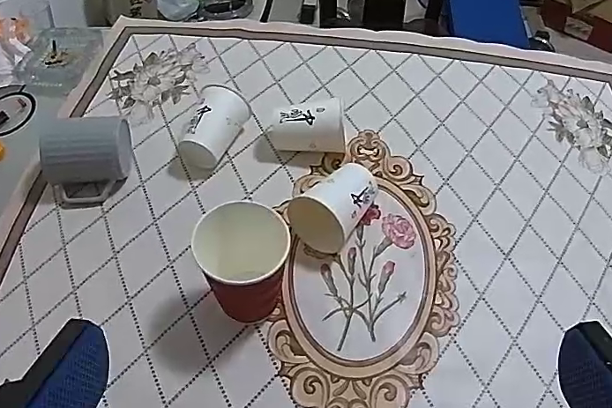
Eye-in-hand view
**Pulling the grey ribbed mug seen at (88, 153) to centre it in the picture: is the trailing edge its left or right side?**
left

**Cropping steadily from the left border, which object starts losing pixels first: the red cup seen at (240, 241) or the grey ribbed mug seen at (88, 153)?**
the grey ribbed mug

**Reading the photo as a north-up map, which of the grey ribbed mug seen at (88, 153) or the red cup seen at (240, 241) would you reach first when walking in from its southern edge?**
the red cup

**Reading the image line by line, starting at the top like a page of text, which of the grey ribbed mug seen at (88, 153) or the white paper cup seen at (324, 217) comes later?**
the white paper cup

